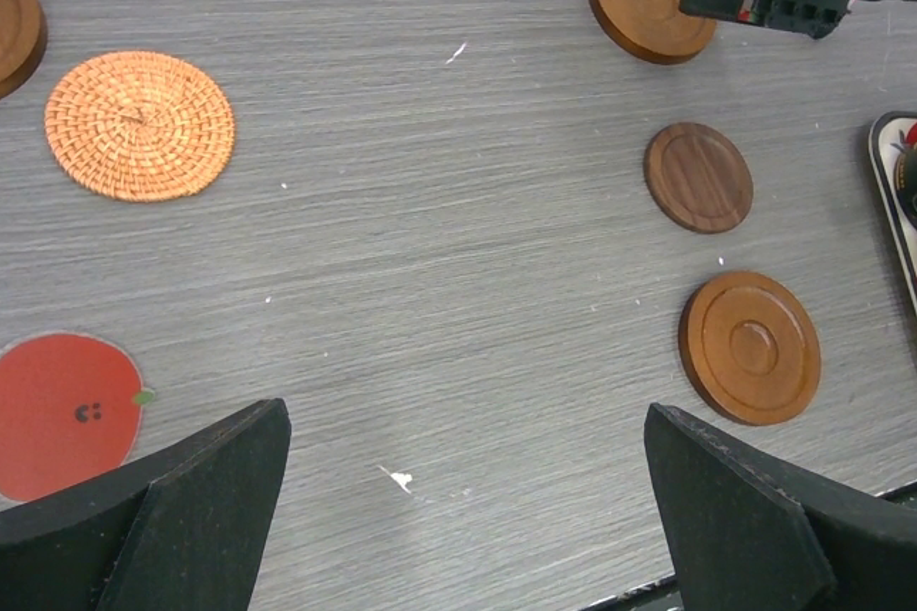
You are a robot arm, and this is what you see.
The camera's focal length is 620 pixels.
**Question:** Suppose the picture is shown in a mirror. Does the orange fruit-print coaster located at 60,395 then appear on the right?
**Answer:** Yes.

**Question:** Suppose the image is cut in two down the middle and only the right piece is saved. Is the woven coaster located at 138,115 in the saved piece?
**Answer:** No.

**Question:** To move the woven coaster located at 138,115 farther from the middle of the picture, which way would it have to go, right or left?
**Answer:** Left.

